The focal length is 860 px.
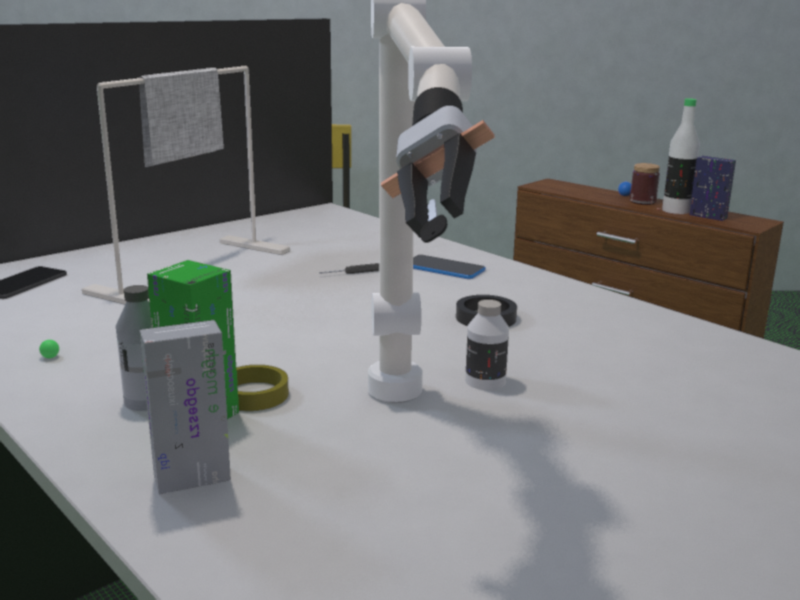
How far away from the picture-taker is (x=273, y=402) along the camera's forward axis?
3.668ft

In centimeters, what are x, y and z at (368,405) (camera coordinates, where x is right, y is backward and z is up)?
(-4.1, -112.9, -13.8)

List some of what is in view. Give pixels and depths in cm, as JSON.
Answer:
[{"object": "bottle", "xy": [487, 348], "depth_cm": 115.5}]

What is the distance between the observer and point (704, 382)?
47.59 inches

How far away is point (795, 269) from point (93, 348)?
3605 mm

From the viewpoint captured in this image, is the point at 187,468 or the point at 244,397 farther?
the point at 244,397

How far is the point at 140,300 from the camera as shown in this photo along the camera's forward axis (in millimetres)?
1071

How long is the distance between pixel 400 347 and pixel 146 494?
367 millimetres

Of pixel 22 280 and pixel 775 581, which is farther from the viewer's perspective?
pixel 22 280

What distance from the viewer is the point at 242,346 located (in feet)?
4.28

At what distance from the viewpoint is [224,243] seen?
1806 mm

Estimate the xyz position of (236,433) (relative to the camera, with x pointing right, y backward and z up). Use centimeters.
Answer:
(-20.0, -105.5, -16.3)

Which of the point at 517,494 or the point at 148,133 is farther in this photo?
the point at 148,133

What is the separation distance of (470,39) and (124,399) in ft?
9.42

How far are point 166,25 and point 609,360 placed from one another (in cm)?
113.1

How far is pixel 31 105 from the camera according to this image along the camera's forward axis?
5.344 ft

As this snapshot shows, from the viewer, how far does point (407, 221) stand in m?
0.73

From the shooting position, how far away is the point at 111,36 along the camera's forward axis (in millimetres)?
1693
